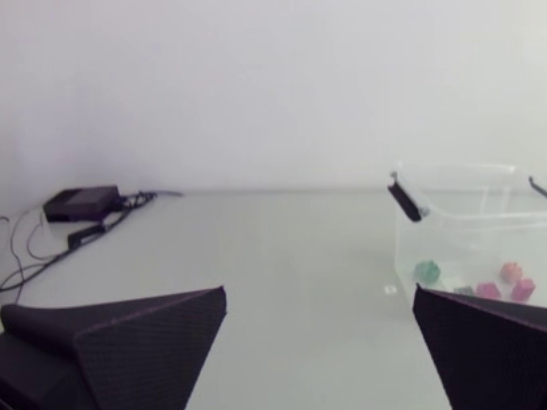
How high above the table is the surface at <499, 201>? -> Around 0.115 m.
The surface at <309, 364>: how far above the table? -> Around 0.000 m.
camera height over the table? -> Around 0.316 m.
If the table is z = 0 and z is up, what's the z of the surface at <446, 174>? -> Around 0.161 m.
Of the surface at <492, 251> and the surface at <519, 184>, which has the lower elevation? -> The surface at <492, 251>.
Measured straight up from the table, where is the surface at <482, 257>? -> Around 0.113 m.
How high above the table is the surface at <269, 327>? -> Around 0.000 m.
